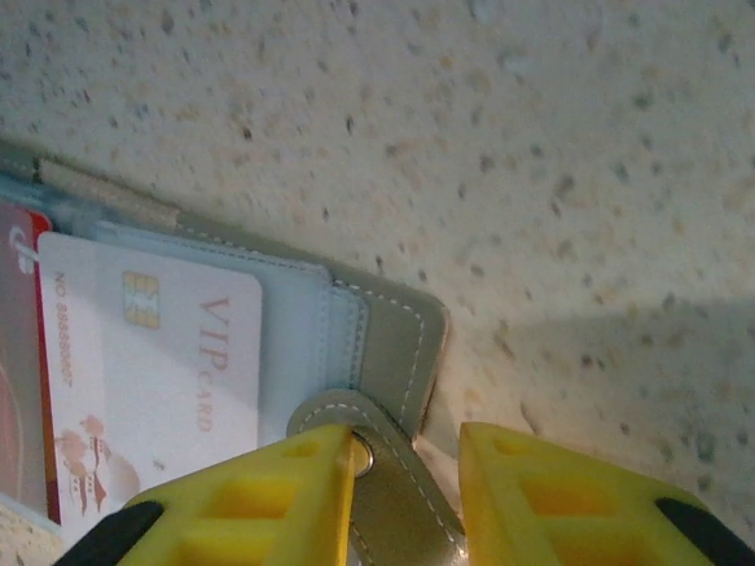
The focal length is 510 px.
1. Shift needed to aim at the pale credit card at (153, 336), excluding any forward motion? In centimeters, please.
5.3cm left and 1.1cm up
2. Shift needed to aim at the red credit card at (12, 228), excluding any forward motion? In centimeters, please.
9.0cm left and 2.8cm up
3. How far should the fingers shift up or down, in the wrist frame, to be in line with the grey stitched card holder at (405, 332)? In centimeters, please.
2.0cm up
